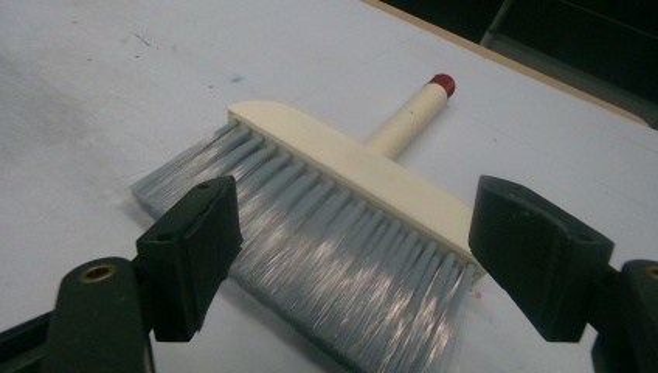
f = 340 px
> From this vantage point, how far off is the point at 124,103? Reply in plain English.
The estimated depth of the point at 124,103 from the camera is 21.0 cm.
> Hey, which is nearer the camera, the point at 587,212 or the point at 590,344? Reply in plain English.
Between the point at 590,344 and the point at 587,212, the nearer to the camera turns out to be the point at 590,344.
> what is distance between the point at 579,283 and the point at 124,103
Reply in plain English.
The estimated distance from the point at 124,103 to the point at 579,283 is 23.9 cm.
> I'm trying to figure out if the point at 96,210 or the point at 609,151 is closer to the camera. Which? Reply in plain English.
In this photo, of the point at 96,210 and the point at 609,151, the one closer to the camera is the point at 96,210.
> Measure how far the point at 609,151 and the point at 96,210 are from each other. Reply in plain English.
Measured point to point, the point at 609,151 and the point at 96,210 are 38.4 cm apart.
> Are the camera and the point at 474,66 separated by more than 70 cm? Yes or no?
no
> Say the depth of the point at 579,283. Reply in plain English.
The point at 579,283 is at a depth of 6.6 cm.
